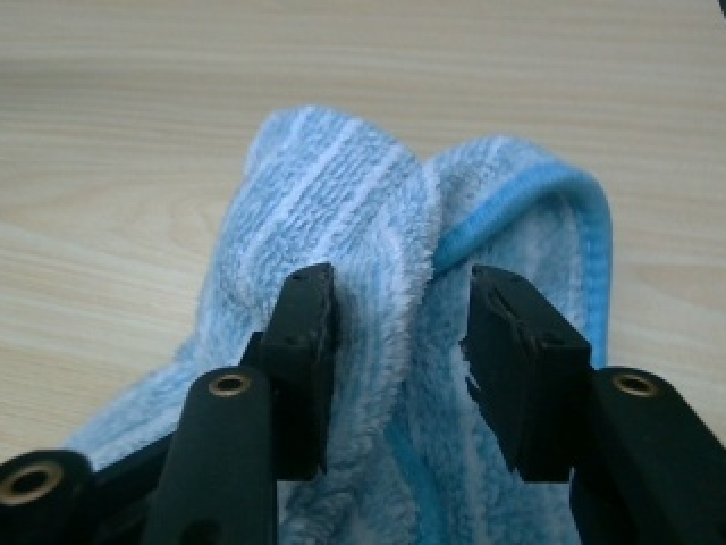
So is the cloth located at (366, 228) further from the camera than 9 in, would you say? nope
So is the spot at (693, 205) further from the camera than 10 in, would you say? nope
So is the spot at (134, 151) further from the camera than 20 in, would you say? nope
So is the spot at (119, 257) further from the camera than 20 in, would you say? nope
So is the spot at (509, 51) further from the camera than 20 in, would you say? nope
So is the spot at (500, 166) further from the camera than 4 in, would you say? yep
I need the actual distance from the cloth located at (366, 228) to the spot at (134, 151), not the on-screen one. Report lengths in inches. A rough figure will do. 6 in
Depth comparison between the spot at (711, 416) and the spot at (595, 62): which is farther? the spot at (595, 62)
